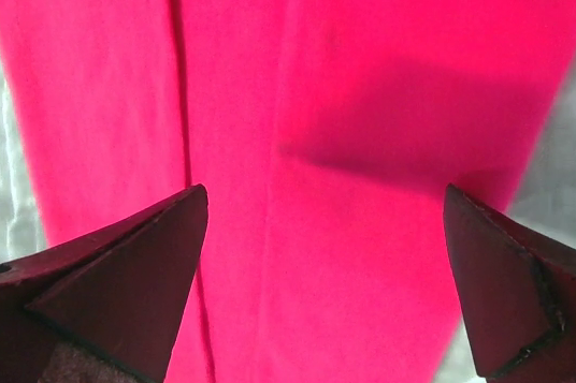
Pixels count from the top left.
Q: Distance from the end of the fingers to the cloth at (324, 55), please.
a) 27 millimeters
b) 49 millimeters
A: b
